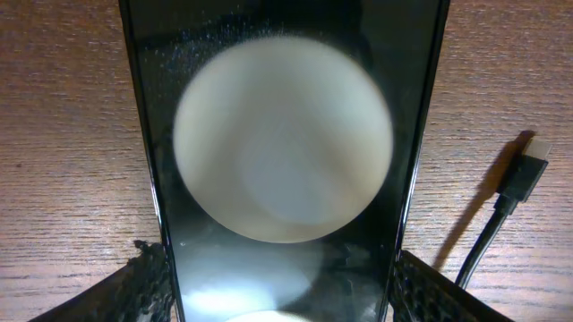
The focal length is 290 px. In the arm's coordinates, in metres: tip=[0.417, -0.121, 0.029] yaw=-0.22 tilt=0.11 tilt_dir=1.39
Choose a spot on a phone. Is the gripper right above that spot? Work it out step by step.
Phone: pixel (317, 280)
Spot straight below the gripper: (284, 264)
Offset right in the image ≈ 0.010 m
Offset up in the image ≈ -0.001 m
Image right, in the arm's axes = (cos(yaw), sin(yaw)) = (cos(-0.22), sin(-0.22)) = (0.976, -0.218)
Image up, in the arm's axes = (-sin(yaw), cos(yaw)) = (0.218, 0.976)
Move = offset right × image right + offset up × image up = 0.010 × (0.976, -0.218) + (-0.001) × (0.218, 0.976) = (0.010, -0.003) m
New position = tip + move = (0.417, -0.121) + (0.010, -0.003) = (0.427, -0.124) m
Distance to move = √(0.010² + (-0.003)²) = 0.010 m
Lined up (within 0.02 m)? 0.010 < 0.02, so yes
